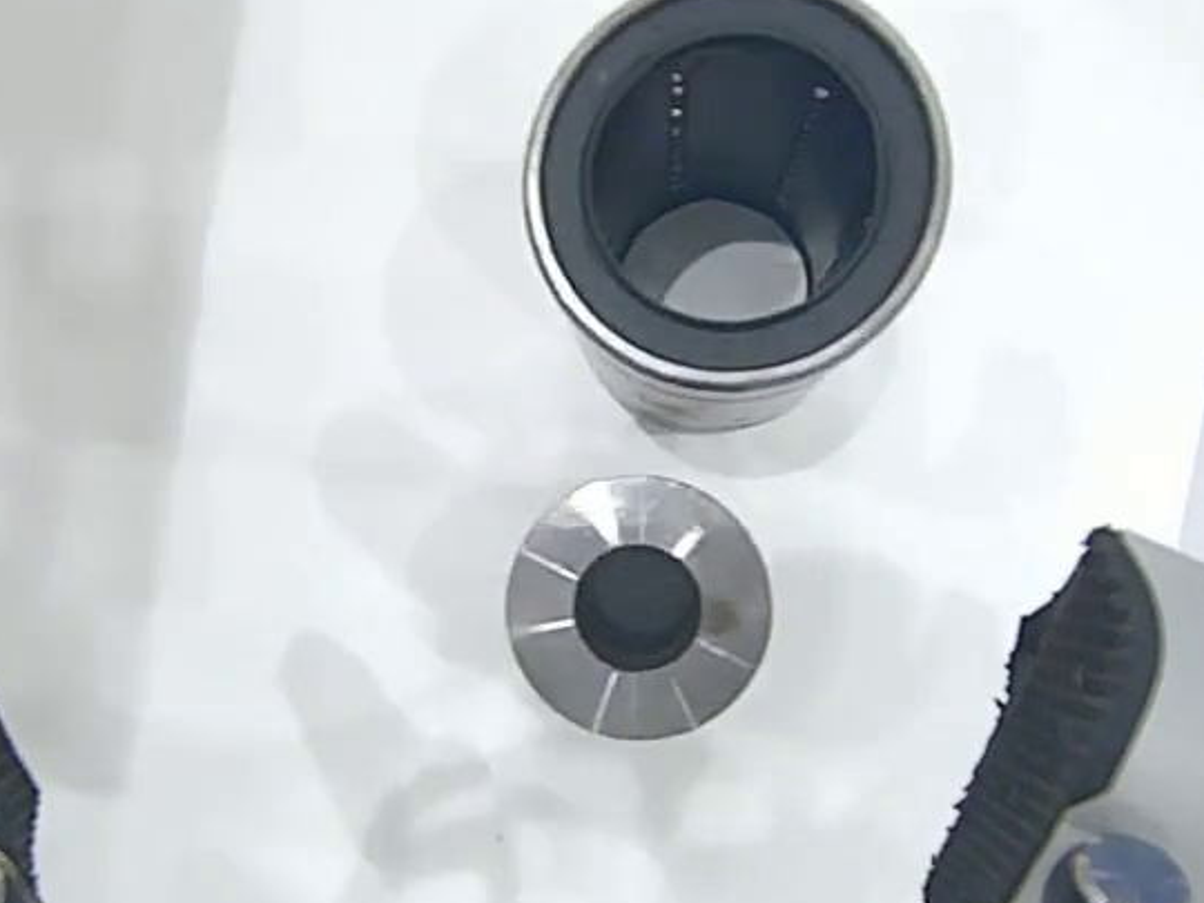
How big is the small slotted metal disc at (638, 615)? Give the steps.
Physical size ≈ 3.7 cm
Endpoints: (638, 476), (638, 739)
Apparent size = 739 − 476 = 263 px
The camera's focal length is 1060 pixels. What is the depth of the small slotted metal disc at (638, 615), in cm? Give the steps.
Distance = focal length × physical size ÷ apparent size = 1060 × 3.7 ÷ 263 = 14.9 cm
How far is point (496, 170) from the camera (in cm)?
19.8
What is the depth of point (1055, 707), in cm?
9.3
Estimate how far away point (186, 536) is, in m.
0.210
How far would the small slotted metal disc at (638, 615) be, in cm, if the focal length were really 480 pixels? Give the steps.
Distance = focal length × physical size ÷ apparent size = 480 × 3.7 ÷ 263 = 6.8 cm
